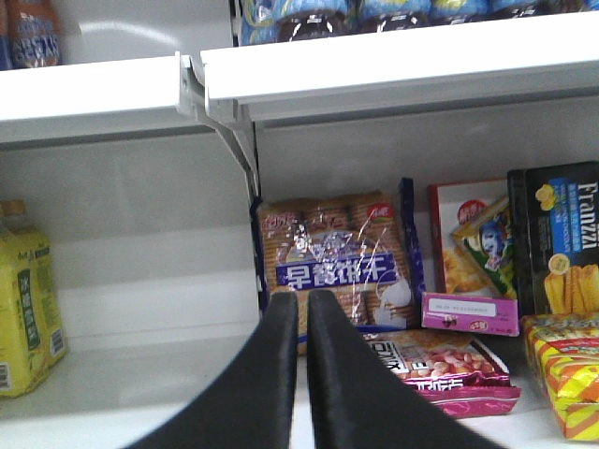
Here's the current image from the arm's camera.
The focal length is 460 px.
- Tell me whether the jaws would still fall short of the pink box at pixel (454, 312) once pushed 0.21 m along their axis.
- yes
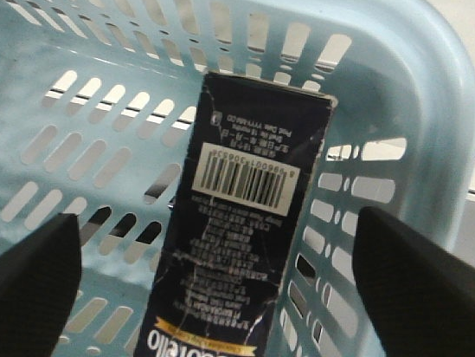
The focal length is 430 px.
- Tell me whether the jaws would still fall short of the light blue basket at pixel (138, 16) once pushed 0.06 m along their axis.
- yes
